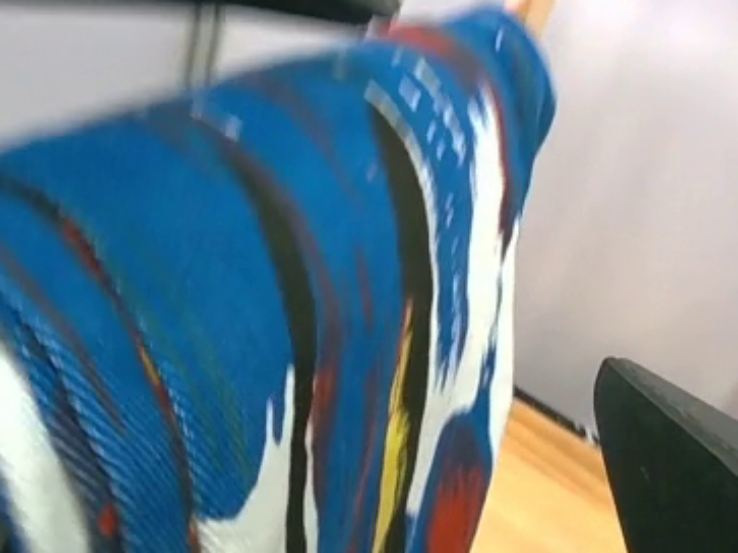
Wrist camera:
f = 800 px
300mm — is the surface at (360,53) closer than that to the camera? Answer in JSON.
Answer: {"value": true}
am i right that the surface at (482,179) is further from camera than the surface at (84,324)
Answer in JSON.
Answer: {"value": true}
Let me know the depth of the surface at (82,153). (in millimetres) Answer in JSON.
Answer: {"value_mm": 101}
